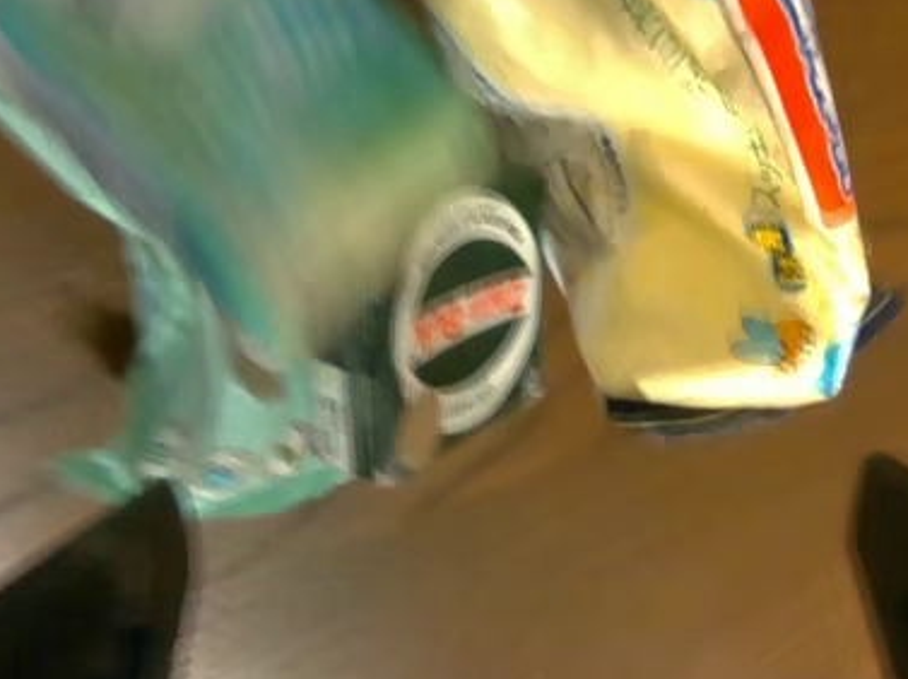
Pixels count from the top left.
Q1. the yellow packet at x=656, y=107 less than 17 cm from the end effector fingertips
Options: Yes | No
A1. Yes

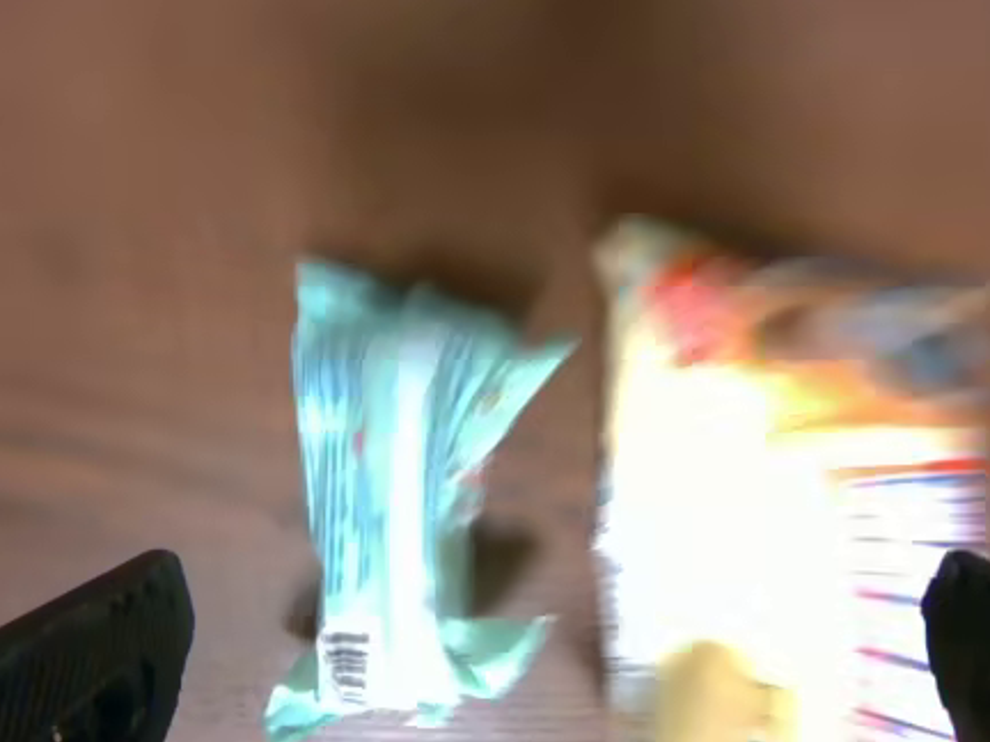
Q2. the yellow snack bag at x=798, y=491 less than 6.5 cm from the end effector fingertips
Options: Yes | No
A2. No

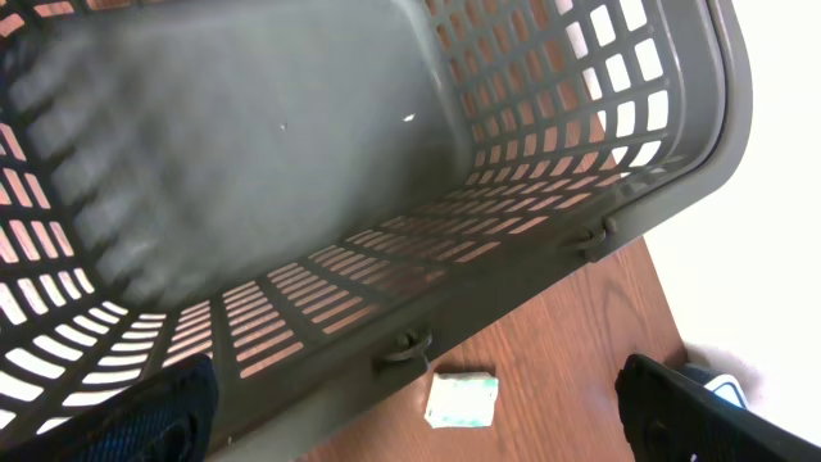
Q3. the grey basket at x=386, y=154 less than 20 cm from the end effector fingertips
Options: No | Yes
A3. No

